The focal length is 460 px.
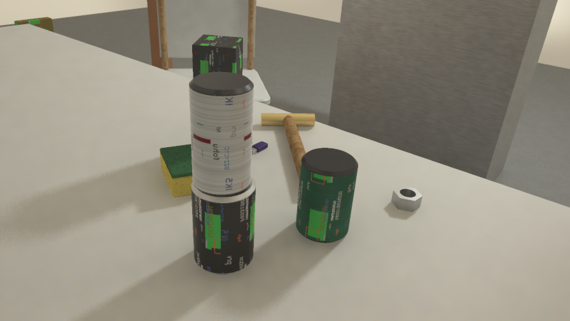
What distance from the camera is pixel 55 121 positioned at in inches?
35.66

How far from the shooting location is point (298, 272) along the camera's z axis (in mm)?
562

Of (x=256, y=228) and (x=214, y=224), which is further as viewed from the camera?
(x=256, y=228)

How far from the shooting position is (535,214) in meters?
0.710

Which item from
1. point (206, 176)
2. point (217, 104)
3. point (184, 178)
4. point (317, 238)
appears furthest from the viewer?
point (184, 178)

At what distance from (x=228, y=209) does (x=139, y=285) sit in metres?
0.141

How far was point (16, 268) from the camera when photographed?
0.539m

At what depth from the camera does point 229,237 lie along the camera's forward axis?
523 millimetres

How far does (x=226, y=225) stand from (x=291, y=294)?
0.112 meters

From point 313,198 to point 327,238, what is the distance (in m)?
0.063

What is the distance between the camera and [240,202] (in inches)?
19.94

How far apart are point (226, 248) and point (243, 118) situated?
0.160 m

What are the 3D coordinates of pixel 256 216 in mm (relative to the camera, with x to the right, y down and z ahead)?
(-41, 81, 661)

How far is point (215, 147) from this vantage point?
46.8 cm

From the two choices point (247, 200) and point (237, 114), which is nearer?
point (237, 114)

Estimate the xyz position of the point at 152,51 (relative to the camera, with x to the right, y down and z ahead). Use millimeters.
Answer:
(-785, -642, 2713)

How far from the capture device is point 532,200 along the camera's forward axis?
747 mm
